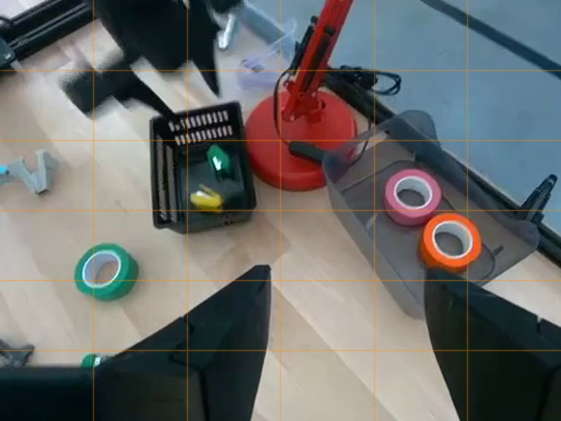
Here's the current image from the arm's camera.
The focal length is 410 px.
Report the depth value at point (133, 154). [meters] 0.567m.
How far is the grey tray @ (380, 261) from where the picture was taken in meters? It's about 0.391m away.
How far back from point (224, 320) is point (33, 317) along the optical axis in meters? Depth difference is 0.402m.
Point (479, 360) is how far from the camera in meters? About 0.075m from the camera.
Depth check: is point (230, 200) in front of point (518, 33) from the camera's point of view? yes
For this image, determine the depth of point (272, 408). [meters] About 0.401m from the camera.
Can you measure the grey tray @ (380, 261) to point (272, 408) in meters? Estimated: 0.180m.
